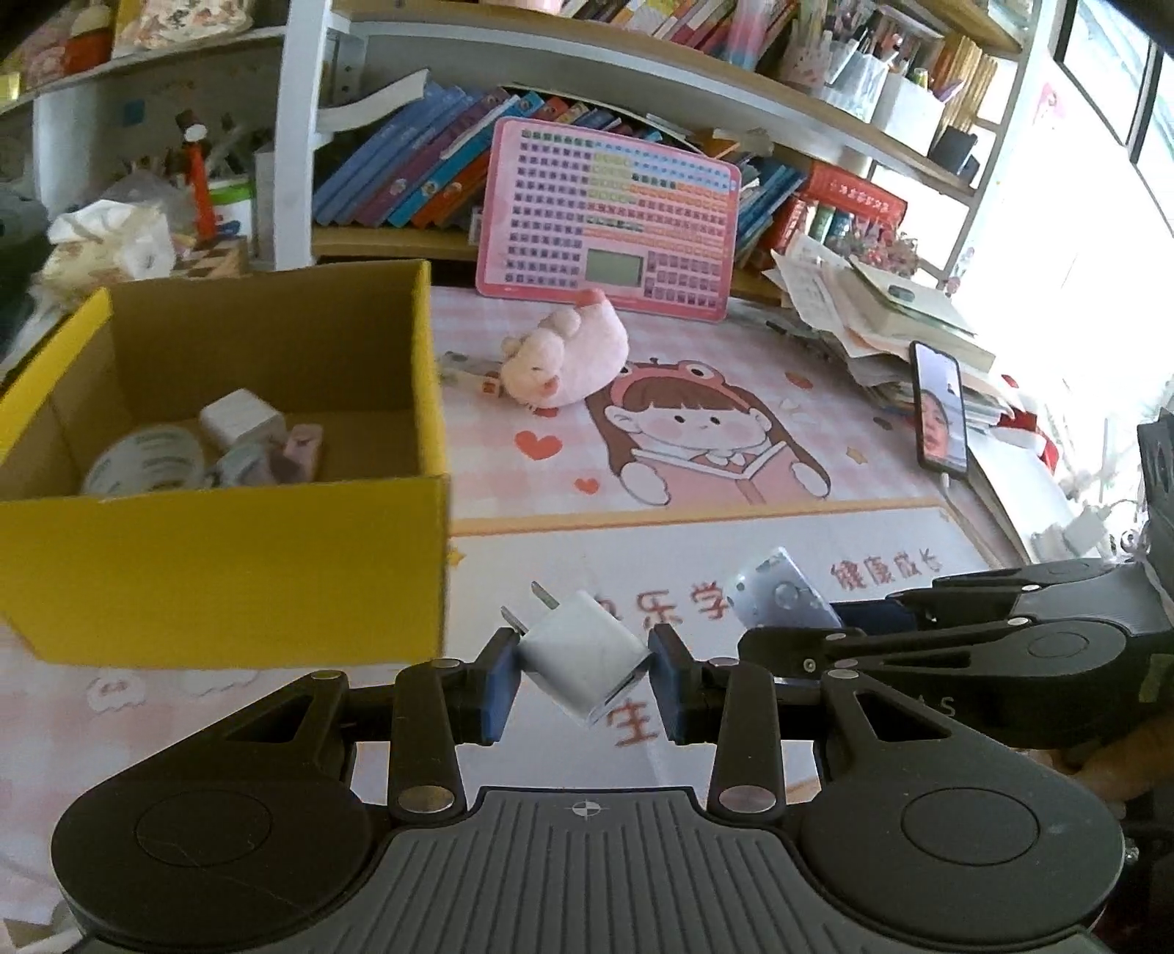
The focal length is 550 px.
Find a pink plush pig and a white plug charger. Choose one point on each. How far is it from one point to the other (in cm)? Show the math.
Pink plush pig: pixel (566, 357), depth ~ 39.8 cm
White plug charger: pixel (584, 654), depth ~ 13.4 cm
Difference in the image plane ~ 14.9 cm
Depth difference = 39.8 - 13.4 = 26.4 cm
Distance = sqrt(difference in the image plane**2 + depth difference**2) = sqrt(14.9**2 + 26.4**2) = 30.3 cm
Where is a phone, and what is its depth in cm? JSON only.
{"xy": [940, 415], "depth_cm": 52.3}
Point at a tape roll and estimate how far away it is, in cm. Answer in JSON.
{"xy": [147, 459], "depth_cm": 25.7}
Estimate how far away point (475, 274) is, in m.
0.56
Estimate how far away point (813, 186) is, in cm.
67.9
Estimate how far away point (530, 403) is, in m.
0.41
